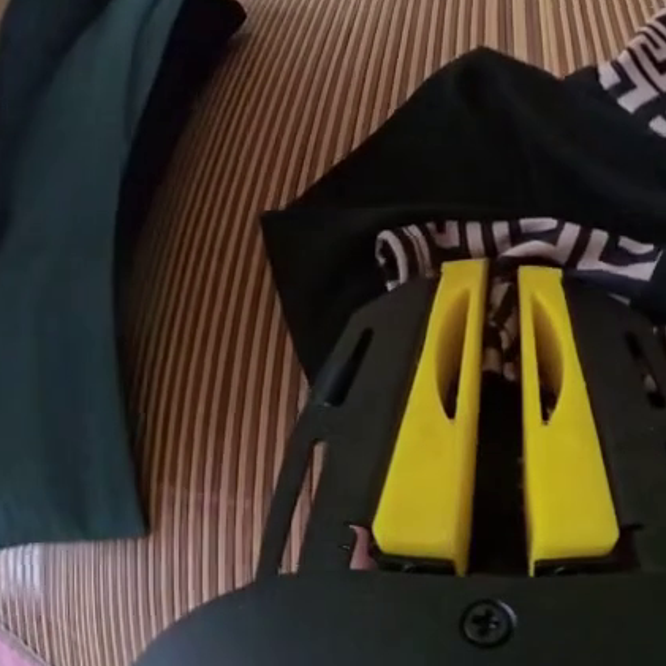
Q: Please tell me the depth of the spot at column 132, row 334 as seen from the camera. Use cm.
A: 26.9
Q: Say the depth of the spot at column 155, row 146. Use cm.
A: 28.3
Q: Is the spot at column 181, row 407 located more distant from the camera compared to the spot at column 530, row 117?
A: yes
Q: What's the camera depth reading for the spot at column 201, row 7, in cm?
A: 29.1
Q: How far is the spot at column 592, row 522 from me, looking through this camera, in cm?
A: 5.8
Q: Please tell me the depth of the spot at column 432, row 92 as seen from the camera. Use cm.
A: 21.9
